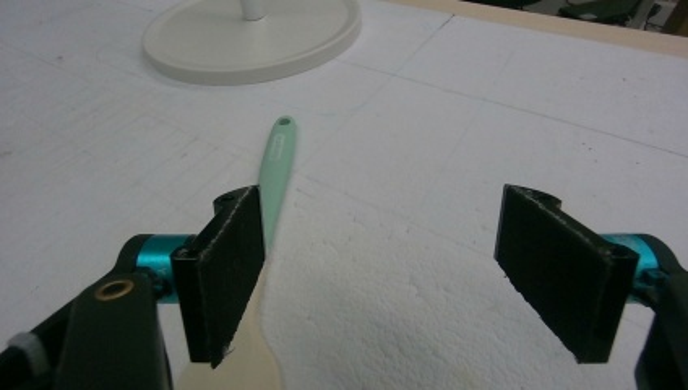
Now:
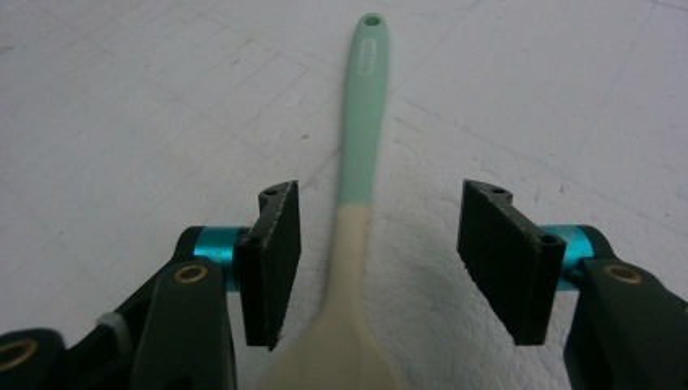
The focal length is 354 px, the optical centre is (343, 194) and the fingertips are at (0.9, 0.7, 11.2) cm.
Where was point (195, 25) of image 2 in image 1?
[156, 129]
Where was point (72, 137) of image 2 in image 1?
[52, 216]
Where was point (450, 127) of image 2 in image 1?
[334, 192]
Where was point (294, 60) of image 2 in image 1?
[228, 152]
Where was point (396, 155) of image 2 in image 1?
[294, 214]
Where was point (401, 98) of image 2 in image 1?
[302, 174]
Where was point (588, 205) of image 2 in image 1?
[423, 240]
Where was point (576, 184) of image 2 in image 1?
[417, 226]
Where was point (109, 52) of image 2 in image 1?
[87, 152]
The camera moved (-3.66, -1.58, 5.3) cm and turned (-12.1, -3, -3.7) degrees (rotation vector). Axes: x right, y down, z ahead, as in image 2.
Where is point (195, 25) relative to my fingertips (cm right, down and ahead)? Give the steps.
Same point in image 1: (156, 129)
Lens distortion: small, but the shift is too small to rely on once the turn is undone
Depth by eye ≈ 18.6 cm
Right of the camera = (x - centre x) * depth / focal length = (195 - 343) * 18.6 / 354 = -7.8 cm
Down from the camera = (y - centre y) * depth / focal length = (25 - 194) * 18.6 / 354 = -8.9 cm
From the fingertips = (right, down, depth) - fingertips = (-7.8, -8.9, 18.6) - (0.9, 0.7, 11.2) = (-8.7, -9.6, 7.4) cm
Between the fingers? no
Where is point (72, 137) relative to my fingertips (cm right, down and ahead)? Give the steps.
Same point in image 1: (52, 216)
Lens distortion: small
Without the rotation = (52, 216) rotated by (12.1, 3, 3.7) degrees = (80, 124)
Shift in y = 124 - 137 = -13 px
Pixels from centre = 124 - 194 = -70 px
Depth = (focal length * move down - pixels from centre * move ahead) / shift = (354 * (-1.58) - (-70) * 5.3) / (-13) = (-559.32 - (-371)) / (-13) = -188.32 / (-13) = 14.5 cm
Right of the camera = (x - centre x) * depth / focal length = (72 - 343) * 14.5 / 354 = -11.1 cm
Down from the camera = (y - centre y) * depth / focal length = (137 - 194) * 14.5 / 354 = -2.3 cm
From the fingertips = (right, down, depth) - fingertips = (-11.1, -2.3, 14.5) - (0.9, 0.7, 11.2) = (-12.0, -3.0, 3.3) cm
Between the fingers? no
